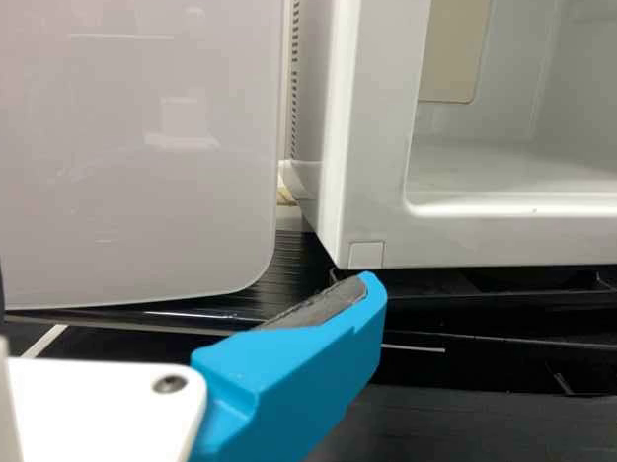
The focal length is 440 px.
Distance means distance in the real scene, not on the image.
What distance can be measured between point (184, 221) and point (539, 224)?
203 millimetres

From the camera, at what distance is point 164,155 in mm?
238

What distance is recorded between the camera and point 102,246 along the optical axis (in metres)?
0.256

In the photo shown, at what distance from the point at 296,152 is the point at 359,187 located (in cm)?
10.0

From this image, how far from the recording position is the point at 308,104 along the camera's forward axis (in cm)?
28.2

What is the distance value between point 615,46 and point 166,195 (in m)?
0.417

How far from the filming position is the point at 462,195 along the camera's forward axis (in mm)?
279

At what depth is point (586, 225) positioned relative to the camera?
10.22 inches

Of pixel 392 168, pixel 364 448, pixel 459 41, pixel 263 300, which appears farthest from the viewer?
pixel 459 41

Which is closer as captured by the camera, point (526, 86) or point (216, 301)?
point (216, 301)

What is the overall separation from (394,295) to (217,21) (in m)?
0.169

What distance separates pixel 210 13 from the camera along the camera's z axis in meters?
0.214

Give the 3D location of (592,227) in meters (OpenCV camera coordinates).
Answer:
(0.165, -0.002, 0.261)

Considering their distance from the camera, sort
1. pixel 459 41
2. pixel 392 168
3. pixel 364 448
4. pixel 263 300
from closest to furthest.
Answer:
pixel 364 448 < pixel 392 168 < pixel 263 300 < pixel 459 41

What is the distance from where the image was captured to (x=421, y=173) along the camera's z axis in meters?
0.348

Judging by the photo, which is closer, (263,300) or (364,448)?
(364,448)

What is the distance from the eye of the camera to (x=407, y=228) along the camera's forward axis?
24.7 cm

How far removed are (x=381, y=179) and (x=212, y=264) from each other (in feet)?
0.367

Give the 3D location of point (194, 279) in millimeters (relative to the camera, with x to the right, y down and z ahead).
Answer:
(-69, 30, 271)

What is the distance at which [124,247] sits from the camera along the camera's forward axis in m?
0.257

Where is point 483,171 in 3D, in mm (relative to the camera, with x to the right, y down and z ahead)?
(146, -50, 374)

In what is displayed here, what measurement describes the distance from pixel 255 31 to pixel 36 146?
5.02 inches

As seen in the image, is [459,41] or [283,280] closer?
[283,280]
